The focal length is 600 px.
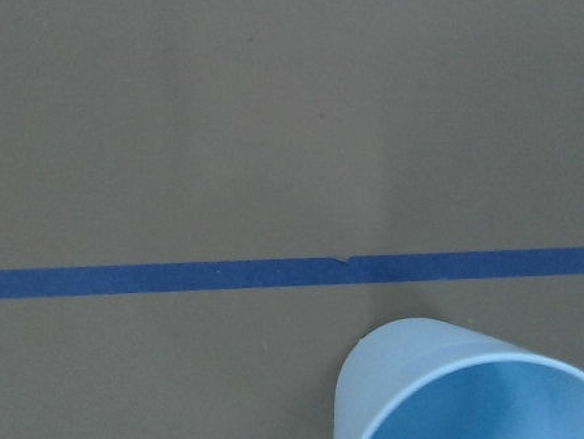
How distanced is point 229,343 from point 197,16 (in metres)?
0.12

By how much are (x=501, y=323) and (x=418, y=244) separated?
1.74 inches

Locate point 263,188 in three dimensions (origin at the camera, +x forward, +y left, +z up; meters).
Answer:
(0.215, 0.010, 0.011)

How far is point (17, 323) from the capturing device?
21.4 centimetres

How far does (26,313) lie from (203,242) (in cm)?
6.6

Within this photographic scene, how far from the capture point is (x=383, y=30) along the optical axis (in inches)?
8.41

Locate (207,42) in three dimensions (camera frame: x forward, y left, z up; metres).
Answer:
(0.211, 0.029, 0.062)

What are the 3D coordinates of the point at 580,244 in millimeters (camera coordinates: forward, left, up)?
(223, -109, -9)

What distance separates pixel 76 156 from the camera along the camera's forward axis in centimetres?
21.1

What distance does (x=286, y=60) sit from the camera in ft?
0.70

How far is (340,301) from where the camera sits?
0.22 metres

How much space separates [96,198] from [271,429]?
104 mm

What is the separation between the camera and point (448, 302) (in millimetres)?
222

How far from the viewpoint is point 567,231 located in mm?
223

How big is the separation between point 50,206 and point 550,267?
18.2cm

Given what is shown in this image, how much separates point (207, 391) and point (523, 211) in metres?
0.13

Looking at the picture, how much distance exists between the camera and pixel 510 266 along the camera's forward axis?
0.729 ft

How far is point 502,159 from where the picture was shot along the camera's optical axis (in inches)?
8.63
